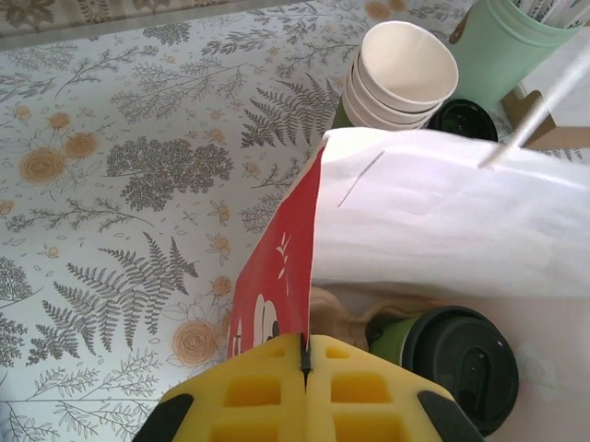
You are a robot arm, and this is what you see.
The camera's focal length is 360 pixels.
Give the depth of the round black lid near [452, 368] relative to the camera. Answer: approx. 22.9 cm
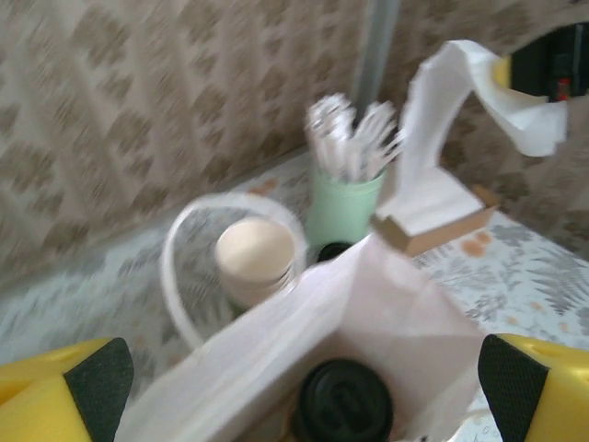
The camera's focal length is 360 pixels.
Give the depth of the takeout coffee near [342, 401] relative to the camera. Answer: approx. 32.0 cm
